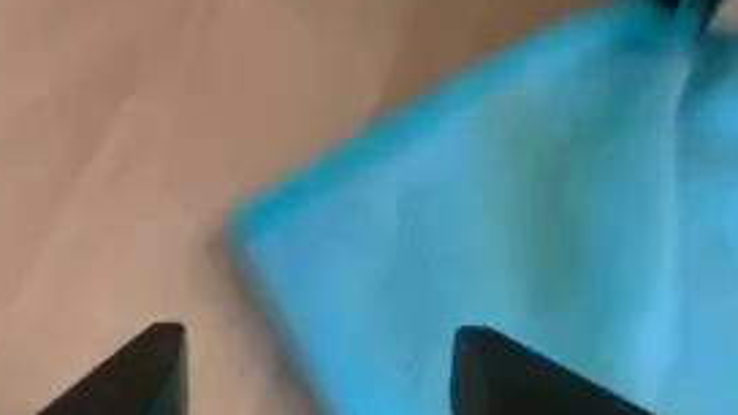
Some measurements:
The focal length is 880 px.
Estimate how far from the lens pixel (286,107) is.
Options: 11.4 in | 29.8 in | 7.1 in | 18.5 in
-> 7.1 in
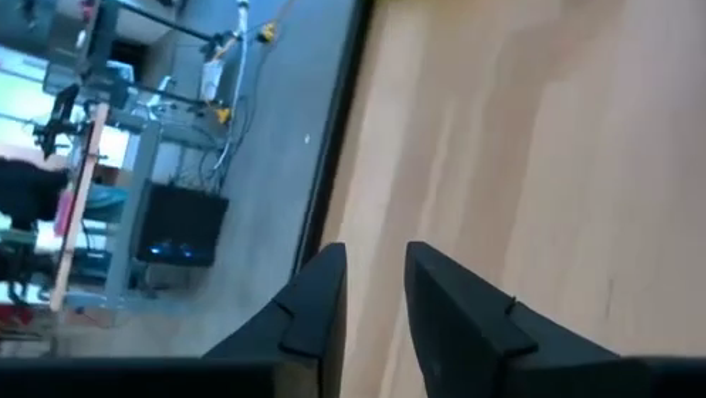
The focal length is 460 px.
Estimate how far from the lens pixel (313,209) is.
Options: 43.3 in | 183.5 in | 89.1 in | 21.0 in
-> 21.0 in
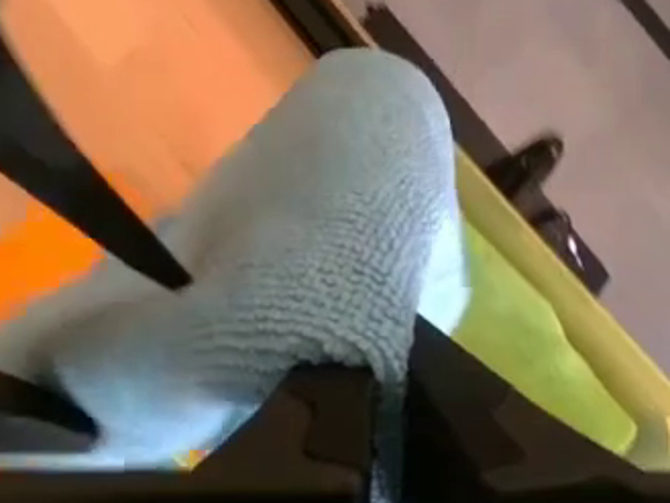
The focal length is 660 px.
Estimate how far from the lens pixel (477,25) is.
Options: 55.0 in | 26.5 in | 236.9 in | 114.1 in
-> 55.0 in
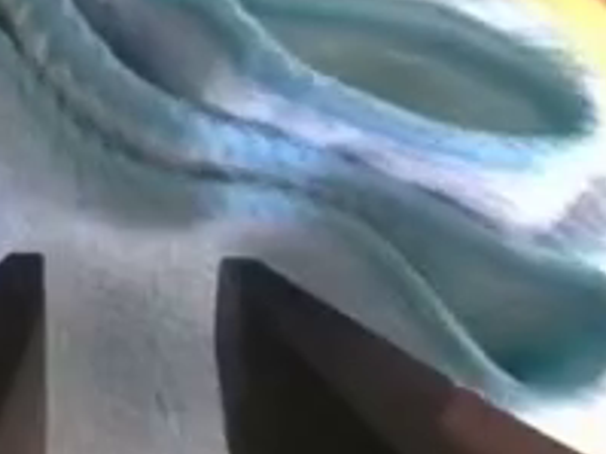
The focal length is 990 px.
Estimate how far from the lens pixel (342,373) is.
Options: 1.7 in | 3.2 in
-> 3.2 in
